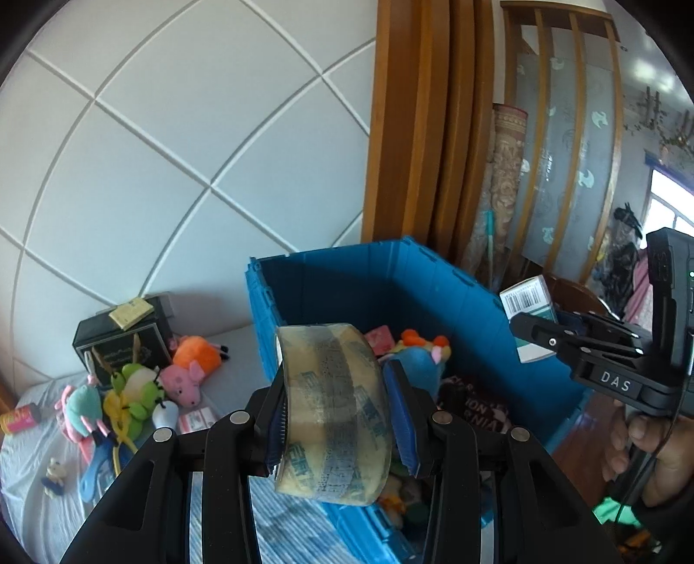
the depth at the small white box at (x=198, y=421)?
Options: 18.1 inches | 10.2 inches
18.1 inches
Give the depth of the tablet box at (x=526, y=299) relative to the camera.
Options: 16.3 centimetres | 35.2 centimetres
16.3 centimetres
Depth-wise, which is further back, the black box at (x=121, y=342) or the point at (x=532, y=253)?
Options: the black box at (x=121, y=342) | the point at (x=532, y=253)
the point at (x=532, y=253)
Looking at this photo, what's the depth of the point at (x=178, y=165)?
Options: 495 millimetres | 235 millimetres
495 millimetres
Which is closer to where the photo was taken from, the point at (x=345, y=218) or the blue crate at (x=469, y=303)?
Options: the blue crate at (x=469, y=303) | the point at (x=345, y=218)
the blue crate at (x=469, y=303)
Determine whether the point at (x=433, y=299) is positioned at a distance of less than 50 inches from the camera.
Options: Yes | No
Yes
